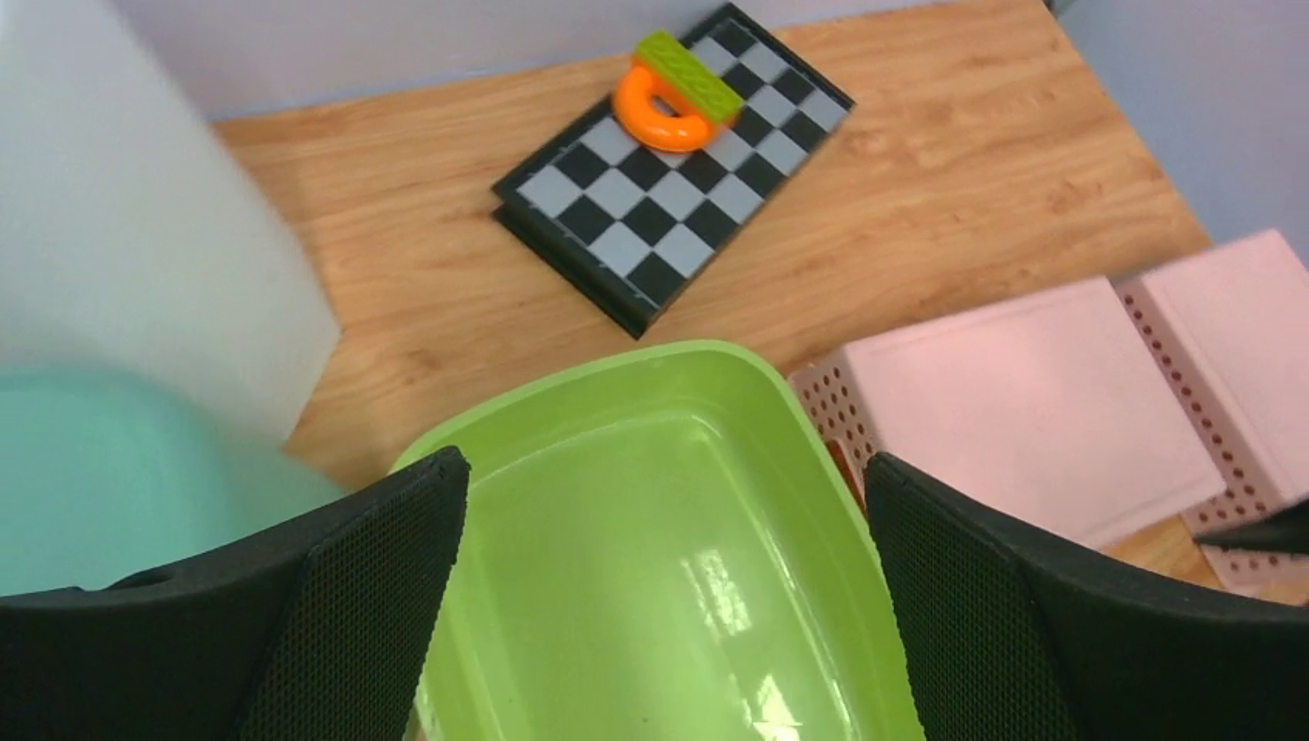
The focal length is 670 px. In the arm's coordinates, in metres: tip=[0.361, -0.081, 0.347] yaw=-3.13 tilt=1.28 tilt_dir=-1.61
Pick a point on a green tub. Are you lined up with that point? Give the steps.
Green tub: pixel (666, 610)
Going straight down, the gripper lands at: (572, 594)
Offset right in the image ≈ 0.066 m
Offset up in the image ≈ -0.008 m
Image right, in the arm's axes = (cos(yaw), sin(yaw)) = (cos(-3.13), sin(-3.13)) = (-1.000, -0.012)
Image up, in the arm's axes = (-sin(yaw), cos(yaw)) = (0.012, -1.000)
Move = offset right × image right + offset up × image up = 0.066 × (-1.000, -0.012) + (-0.008) × (0.012, -1.000) = (-0.066, 0.007) m
Goal = tip + move = (0.361, -0.081) + (-0.066, 0.007) = (0.295, -0.074) m
Length of the move = √((-0.066)² + 0.007²) = 0.066 m
Lined up (within 0.02 m)? 0.066 ≥ 0.02, so no
